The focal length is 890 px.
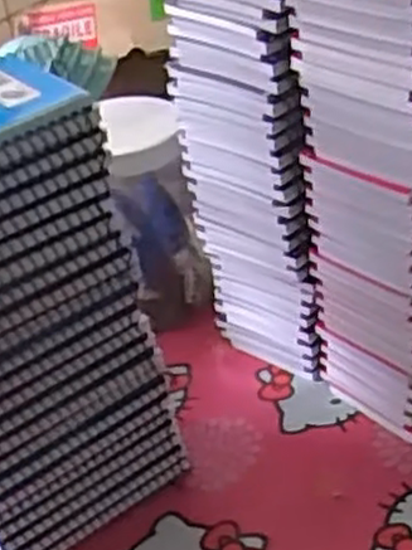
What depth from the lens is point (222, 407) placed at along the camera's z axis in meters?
0.638

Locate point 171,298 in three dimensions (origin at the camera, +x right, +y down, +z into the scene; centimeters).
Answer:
(-2.7, 2.0, 72.6)

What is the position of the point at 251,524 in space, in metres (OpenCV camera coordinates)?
(0.028, 0.156, 0.547)

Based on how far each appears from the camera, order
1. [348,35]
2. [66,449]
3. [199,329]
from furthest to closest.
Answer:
[199,329]
[66,449]
[348,35]

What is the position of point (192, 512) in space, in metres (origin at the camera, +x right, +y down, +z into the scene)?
(-0.009, 0.151, 0.559)

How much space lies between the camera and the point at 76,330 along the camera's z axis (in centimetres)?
49.4

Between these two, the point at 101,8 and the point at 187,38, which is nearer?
the point at 187,38

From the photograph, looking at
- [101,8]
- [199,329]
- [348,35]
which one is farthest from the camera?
[101,8]

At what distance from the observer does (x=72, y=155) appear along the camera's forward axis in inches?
17.81

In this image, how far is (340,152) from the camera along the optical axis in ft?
1.681

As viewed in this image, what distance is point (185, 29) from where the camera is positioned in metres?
0.560

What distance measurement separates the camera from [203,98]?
1.890 ft

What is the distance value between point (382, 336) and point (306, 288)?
0.069 metres

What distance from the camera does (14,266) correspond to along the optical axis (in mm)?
457

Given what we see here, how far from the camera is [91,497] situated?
54.2 centimetres

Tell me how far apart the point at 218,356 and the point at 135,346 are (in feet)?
0.546

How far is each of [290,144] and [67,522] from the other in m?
0.265

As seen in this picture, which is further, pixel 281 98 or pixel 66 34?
pixel 66 34

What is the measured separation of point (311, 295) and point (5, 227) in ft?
0.760

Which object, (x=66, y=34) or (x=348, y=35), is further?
(x=66, y=34)

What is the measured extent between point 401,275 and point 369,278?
1.05 inches

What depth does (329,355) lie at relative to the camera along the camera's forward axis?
617mm

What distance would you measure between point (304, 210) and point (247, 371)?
153 mm
